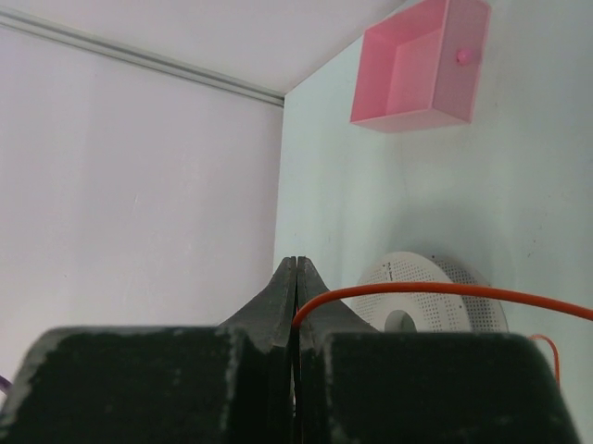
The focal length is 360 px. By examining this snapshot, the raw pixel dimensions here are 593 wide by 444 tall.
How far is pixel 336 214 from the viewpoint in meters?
0.69

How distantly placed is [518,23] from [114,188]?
78.0cm

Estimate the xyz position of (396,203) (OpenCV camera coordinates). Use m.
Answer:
(0.148, -0.033, 0.562)

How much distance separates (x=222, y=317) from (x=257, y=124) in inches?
20.09

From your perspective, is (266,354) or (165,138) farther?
(165,138)

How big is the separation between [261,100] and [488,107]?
656 mm

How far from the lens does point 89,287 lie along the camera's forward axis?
76.4 centimetres

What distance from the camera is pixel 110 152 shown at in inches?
31.26

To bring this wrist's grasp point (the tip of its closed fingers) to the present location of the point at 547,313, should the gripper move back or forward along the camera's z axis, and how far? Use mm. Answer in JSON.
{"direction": "forward", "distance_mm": 211}

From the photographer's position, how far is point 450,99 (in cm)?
43.8

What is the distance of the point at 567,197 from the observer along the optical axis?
0.35 metres

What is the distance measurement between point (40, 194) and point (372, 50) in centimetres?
69.6

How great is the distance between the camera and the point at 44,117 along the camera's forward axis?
0.74 meters

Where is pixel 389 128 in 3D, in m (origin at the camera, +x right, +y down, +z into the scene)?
(0.137, -0.149, 0.559)

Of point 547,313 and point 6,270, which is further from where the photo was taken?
point 6,270

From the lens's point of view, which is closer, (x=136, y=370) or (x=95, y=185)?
(x=136, y=370)

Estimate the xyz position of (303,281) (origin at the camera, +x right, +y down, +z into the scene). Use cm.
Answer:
(0.1, 1.8, 11.3)

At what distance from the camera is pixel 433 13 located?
0.48 meters

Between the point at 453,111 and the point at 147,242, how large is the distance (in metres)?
0.68

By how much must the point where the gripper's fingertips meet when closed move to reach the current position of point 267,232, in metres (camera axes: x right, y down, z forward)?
(-0.088, 0.005, 0.820)

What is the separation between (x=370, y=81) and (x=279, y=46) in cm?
28.3

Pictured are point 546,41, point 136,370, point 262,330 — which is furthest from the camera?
point 546,41

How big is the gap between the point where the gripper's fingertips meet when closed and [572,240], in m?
0.33

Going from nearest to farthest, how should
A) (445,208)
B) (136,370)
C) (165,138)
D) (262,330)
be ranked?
1. (136,370)
2. (262,330)
3. (445,208)
4. (165,138)

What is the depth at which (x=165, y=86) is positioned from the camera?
0.86m

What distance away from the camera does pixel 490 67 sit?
0.44 meters

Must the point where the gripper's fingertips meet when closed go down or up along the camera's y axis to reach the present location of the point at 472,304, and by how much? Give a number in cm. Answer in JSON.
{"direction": "down", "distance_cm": 6.9}
